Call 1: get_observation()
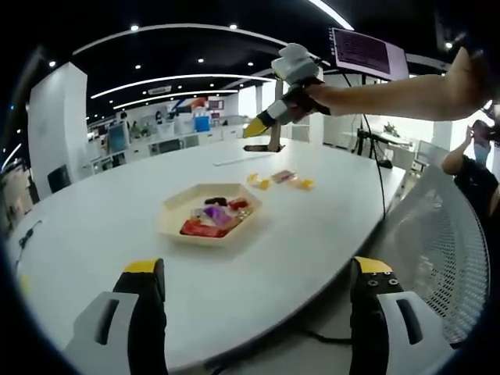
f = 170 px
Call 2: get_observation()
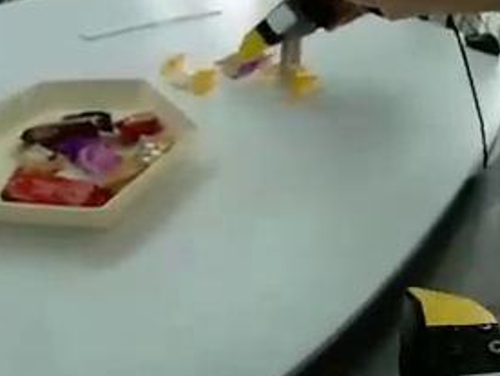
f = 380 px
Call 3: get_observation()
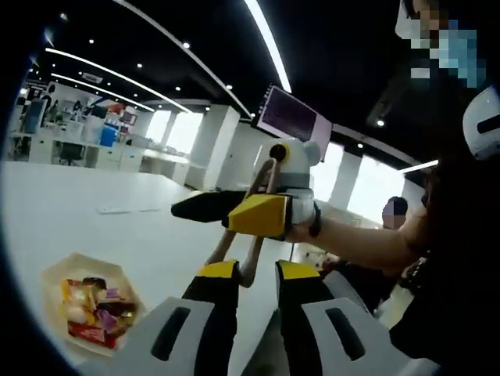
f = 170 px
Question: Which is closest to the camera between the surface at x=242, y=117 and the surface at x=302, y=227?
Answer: The nearer one is the surface at x=302, y=227.

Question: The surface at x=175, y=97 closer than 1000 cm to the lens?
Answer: yes

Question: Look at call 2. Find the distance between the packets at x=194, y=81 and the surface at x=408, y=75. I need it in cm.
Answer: approx 31.4 cm

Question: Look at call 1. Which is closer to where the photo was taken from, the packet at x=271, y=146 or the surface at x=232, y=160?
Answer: Looks like the packet at x=271, y=146.

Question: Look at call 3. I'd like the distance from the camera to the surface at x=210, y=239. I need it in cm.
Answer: Its depth is about 56.3 cm.

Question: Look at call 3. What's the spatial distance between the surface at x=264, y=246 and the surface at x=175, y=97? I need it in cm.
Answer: Estimated: 611.5 cm.

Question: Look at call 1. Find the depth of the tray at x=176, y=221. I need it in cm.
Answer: 30.0 cm.

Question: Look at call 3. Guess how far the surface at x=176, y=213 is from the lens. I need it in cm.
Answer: About 10.5 cm from the camera.

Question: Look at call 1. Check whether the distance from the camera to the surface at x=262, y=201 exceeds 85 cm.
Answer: no

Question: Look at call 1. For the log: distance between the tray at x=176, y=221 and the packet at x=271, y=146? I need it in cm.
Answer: Close to 23.6 cm.

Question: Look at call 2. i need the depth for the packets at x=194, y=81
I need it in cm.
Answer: Maybe 41.6 cm.

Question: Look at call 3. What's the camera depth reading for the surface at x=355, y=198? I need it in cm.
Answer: Somewhere near 428.3 cm.

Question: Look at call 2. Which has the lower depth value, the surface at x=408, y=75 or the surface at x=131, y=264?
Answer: The surface at x=131, y=264 is nearer.

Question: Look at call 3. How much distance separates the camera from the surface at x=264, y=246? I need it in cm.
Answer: The depth is 66.8 cm.

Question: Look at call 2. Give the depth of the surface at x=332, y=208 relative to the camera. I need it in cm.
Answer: About 28.3 cm from the camera.

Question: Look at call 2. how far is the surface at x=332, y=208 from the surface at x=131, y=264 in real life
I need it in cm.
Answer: Roughly 14.8 cm in a straight line.

